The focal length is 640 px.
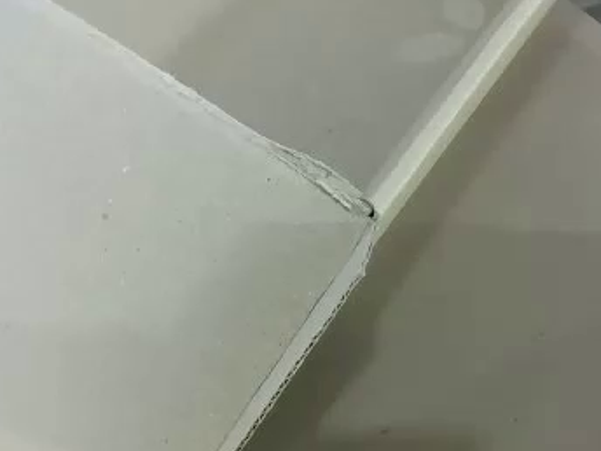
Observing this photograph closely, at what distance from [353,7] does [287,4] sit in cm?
3.1

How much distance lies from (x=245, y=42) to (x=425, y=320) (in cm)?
14.8

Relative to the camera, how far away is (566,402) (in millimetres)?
236

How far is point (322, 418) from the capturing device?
0.25 metres

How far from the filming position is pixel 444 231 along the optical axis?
261 mm

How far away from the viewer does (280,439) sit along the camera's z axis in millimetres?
245

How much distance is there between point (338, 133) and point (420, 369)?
0.343ft

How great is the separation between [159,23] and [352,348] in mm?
176

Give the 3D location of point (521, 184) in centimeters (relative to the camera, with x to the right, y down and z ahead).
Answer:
(9.5, -1.9, 26.4)

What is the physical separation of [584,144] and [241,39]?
162 mm

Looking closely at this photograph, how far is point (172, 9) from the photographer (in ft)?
0.96

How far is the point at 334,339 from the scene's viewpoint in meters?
0.25

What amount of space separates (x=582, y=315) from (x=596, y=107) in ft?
0.32

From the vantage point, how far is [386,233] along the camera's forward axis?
0.864 feet

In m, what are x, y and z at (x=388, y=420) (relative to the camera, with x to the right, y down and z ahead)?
(0.035, 0.077, 0.243)

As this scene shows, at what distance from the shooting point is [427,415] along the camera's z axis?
24.1cm

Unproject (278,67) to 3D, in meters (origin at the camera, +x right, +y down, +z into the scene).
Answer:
(-0.010, -0.071, 0.281)

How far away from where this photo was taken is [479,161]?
10.56 inches
